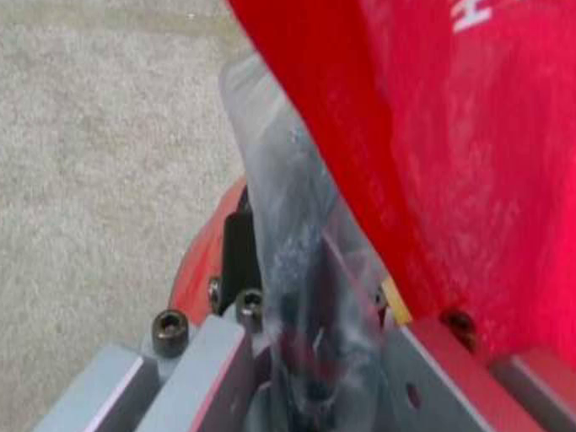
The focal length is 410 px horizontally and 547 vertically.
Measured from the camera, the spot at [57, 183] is 17.8 inches away.
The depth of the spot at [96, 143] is 19.5 inches.
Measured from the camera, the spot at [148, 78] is 22.9 inches away.
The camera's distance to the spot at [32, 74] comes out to 19.6 inches.
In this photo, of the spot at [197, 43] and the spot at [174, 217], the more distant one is the spot at [197, 43].
